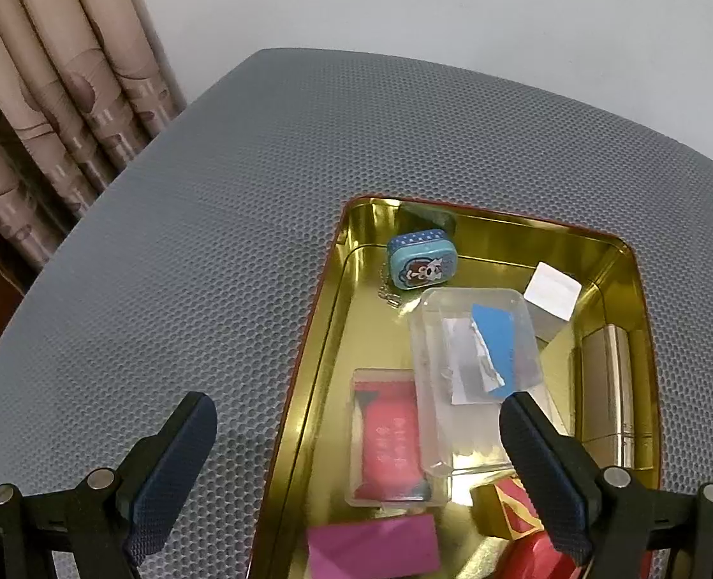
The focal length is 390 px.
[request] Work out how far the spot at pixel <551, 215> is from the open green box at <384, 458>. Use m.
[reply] not found
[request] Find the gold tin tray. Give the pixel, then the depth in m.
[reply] <296, 430>, 0.178 meters
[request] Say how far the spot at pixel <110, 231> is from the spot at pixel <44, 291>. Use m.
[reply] 0.087 meters
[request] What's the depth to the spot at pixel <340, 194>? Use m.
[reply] 0.297 meters
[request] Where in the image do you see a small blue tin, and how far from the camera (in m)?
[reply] <421, 263>, 0.224 meters
